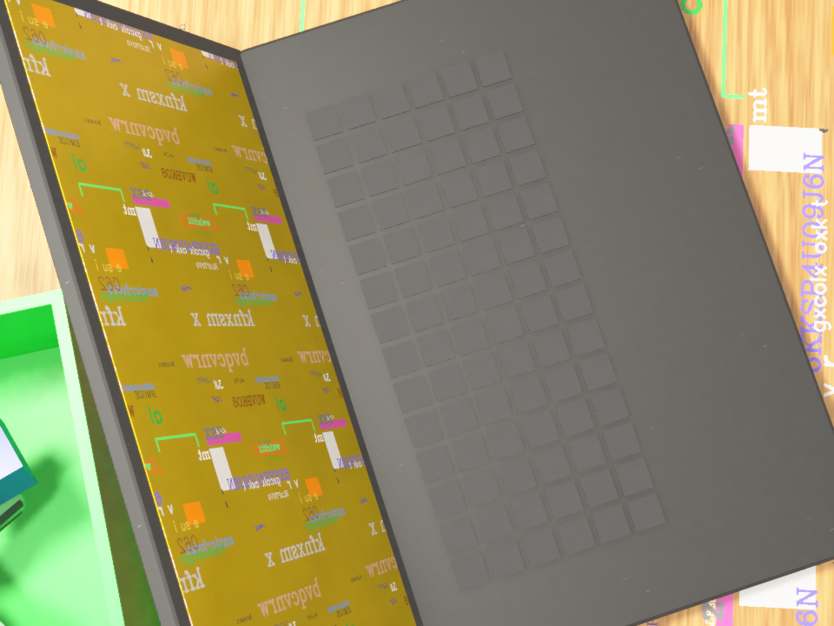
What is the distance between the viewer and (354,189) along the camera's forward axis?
2.630 ft

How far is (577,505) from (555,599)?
4.9 cm

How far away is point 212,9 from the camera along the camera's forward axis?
0.829 metres

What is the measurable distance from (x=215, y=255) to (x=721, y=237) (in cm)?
27.1

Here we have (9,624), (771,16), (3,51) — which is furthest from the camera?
(771,16)

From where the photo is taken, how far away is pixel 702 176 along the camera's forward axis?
804mm

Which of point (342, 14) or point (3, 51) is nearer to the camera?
point (3, 51)

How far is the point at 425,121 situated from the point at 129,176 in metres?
0.200

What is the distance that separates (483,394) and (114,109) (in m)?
0.243

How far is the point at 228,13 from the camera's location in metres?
0.829

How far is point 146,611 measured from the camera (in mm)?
721

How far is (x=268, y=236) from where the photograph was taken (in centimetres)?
76.5

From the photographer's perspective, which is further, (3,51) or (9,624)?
(9,624)

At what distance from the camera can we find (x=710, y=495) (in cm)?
77.9

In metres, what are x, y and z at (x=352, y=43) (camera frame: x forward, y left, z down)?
(0.814, 0.035, -0.144)

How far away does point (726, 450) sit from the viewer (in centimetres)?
78.3

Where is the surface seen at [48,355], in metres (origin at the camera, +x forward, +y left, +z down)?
(0.799, 0.194, 0.022)

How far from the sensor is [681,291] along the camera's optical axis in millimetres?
795

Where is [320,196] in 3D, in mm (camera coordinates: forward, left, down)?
(802, 51, -61)

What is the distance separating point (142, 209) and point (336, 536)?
0.590 feet

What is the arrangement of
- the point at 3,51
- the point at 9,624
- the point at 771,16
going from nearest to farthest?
the point at 3,51
the point at 9,624
the point at 771,16

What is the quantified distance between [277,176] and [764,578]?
32.6cm

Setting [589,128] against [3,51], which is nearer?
[3,51]
